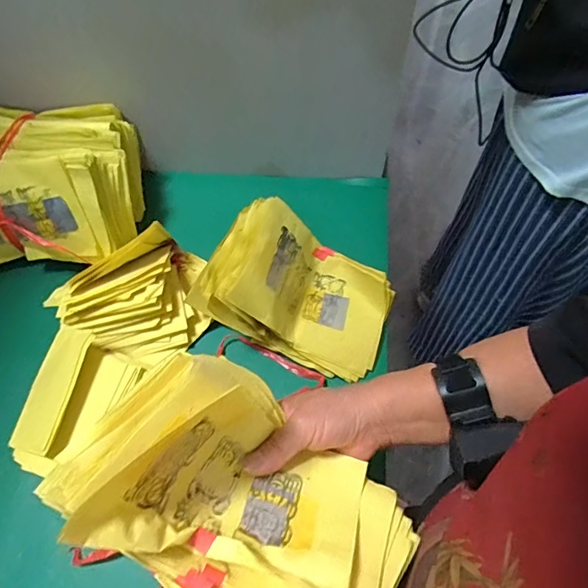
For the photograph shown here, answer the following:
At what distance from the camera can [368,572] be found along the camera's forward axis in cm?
31.3

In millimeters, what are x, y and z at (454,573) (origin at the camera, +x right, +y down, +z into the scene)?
(88, 154, 253)

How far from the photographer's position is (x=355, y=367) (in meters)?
0.536

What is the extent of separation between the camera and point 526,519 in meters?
0.217

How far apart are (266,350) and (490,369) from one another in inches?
10.56

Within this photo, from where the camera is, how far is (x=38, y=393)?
494 mm

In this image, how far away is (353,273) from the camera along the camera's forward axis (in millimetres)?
564

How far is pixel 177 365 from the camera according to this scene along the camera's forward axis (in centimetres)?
33.4

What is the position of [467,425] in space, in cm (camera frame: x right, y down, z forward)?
(13.0, 9.9, 34.5)

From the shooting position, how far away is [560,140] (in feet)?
1.921

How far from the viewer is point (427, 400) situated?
0.364 meters

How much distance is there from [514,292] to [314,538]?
2.060 ft

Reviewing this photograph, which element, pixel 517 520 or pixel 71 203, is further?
pixel 71 203

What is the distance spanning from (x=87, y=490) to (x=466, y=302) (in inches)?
33.25

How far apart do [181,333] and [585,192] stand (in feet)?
1.801

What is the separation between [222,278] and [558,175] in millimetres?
469

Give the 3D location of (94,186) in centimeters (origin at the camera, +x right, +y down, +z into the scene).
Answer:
(-23.6, -12.7, 54.2)

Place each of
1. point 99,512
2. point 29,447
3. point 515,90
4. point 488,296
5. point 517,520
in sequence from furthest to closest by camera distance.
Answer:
point 488,296 > point 515,90 > point 29,447 > point 99,512 > point 517,520

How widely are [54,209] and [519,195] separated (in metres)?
0.656

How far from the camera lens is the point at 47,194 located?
541 millimetres

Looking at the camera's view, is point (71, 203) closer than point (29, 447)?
No

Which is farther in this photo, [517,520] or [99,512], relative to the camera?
[99,512]

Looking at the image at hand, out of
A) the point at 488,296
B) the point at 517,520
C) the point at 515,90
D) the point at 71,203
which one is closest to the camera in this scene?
the point at 517,520
